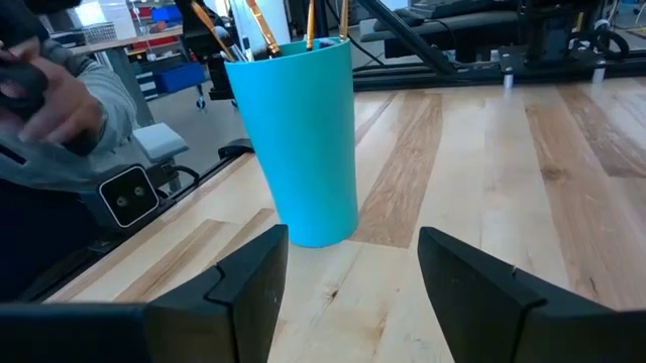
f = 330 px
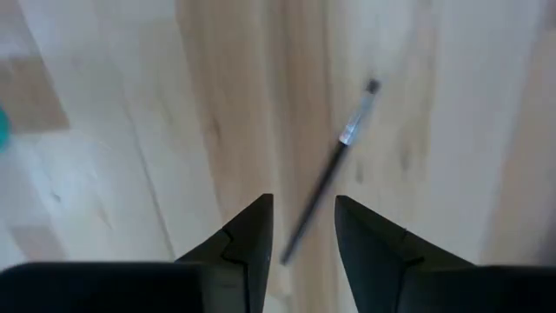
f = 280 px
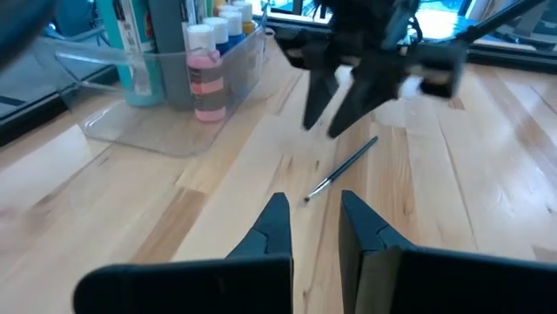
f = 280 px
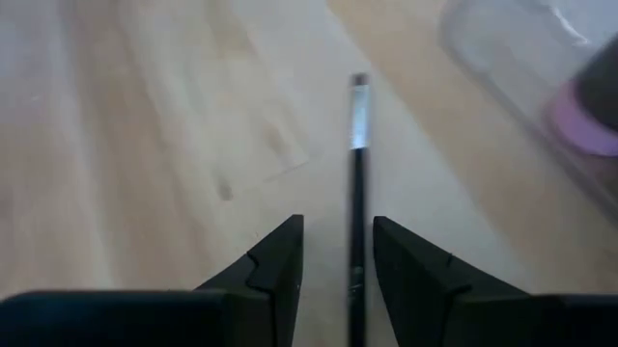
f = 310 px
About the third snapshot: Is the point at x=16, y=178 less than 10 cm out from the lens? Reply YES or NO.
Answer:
NO
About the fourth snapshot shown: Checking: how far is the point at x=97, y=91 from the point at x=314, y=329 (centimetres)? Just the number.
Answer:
14.3
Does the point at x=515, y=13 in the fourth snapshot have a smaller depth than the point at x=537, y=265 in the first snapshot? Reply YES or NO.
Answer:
YES
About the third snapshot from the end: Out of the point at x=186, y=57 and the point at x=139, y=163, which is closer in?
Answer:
point at x=186, y=57
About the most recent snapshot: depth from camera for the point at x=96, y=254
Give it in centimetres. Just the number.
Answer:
11.7
